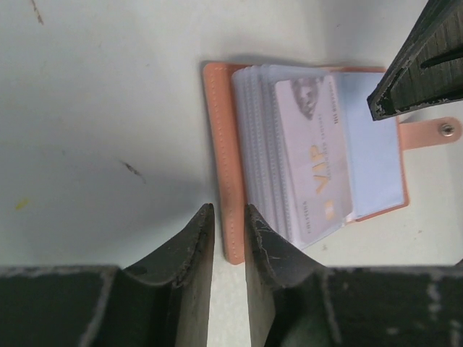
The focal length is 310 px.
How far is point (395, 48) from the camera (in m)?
0.244
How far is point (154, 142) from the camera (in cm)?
14.4
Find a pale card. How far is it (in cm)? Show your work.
Pixel: (307, 100)
Endpoints: (304, 78), (330, 230)
Apparent size = sqrt((330 - 304)**2 + (230 - 78)**2) = 154 px
True size ~ 8.6 cm
Depth = focal length * true size / apparent size = 310 * 8.6 / 154 = 17.3 cm
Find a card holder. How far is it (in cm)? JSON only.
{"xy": [420, 134], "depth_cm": 24.6}
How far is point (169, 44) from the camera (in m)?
0.147
